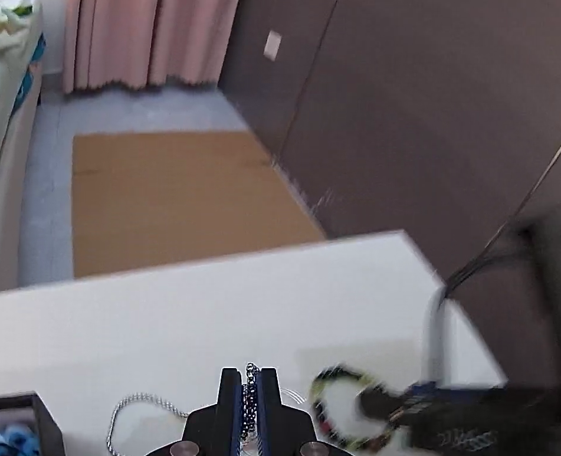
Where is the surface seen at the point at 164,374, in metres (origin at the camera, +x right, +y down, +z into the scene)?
(-0.067, 0.085, 0.193)

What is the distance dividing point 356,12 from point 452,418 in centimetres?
98.2

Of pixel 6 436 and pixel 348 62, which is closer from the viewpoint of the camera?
pixel 6 436

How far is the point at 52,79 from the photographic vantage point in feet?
3.935

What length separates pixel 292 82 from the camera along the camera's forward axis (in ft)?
3.682

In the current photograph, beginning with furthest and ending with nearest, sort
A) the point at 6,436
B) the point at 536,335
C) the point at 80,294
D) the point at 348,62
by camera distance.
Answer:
the point at 348,62 → the point at 536,335 → the point at 80,294 → the point at 6,436

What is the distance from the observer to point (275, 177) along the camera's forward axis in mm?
1197

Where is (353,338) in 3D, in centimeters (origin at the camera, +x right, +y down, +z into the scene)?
(5.5, 8.0, 25.6)

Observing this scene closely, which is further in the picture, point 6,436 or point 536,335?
point 536,335

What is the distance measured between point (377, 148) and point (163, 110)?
2.995 feet

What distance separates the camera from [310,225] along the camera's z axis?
3.479 ft

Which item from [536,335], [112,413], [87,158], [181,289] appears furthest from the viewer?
[87,158]

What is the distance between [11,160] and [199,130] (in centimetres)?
80.5

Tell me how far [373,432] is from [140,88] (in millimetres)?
1549

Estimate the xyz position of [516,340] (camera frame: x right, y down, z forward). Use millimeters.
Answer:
(443, 184, 546)

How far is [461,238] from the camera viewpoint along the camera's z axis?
0.662m

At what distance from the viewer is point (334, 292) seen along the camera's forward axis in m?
0.283

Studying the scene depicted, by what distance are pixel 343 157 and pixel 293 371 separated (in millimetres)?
806

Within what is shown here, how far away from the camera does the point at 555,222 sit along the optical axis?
0.119 metres

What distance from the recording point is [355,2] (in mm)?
832

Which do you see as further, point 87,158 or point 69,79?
point 69,79

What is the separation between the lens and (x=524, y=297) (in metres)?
0.536

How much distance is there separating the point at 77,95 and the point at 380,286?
1503 mm
